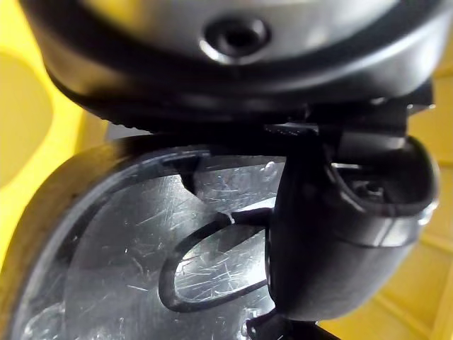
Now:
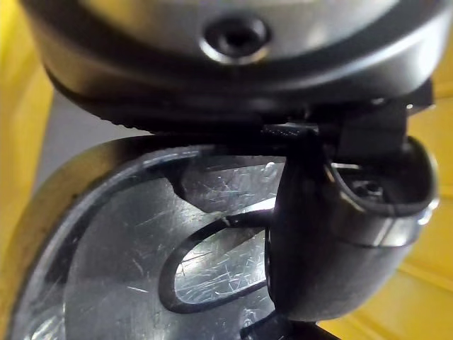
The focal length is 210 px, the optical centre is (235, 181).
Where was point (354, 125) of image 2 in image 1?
on the gripper
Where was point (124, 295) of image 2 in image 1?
moved
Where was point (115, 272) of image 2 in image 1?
moved
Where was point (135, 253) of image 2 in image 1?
moved
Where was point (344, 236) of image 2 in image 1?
on the gripper
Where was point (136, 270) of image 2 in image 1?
moved
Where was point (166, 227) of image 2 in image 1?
moved
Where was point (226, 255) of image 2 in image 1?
moved
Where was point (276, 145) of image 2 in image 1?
on the gripper
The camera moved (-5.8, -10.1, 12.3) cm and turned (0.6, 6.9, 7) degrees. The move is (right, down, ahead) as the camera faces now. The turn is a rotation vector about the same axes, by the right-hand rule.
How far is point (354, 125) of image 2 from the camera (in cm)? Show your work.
Same point in image 1: it moves with the camera, so can't triangulate
Estimated depth ≈ 5.2 cm
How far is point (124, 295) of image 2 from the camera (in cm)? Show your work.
Same point in image 1: it moved, so can't triangulate
Estimated depth ≈ 7.9 cm
